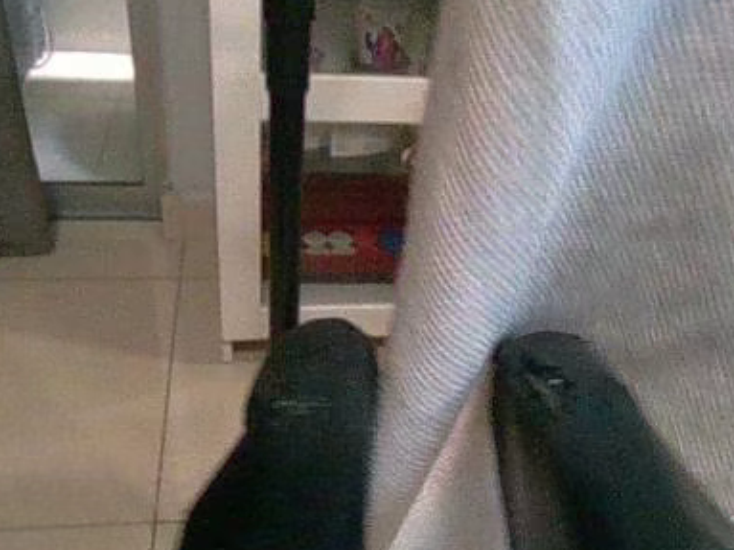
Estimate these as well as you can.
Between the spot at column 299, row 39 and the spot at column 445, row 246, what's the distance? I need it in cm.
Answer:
40.7 cm
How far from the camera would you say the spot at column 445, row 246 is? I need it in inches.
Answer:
3.3 in
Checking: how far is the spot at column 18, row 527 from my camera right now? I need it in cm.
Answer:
91.3 cm
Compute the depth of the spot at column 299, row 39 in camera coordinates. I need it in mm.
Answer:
465 mm
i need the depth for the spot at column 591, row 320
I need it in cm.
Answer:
9.4 cm
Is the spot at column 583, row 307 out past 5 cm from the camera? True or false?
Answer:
True
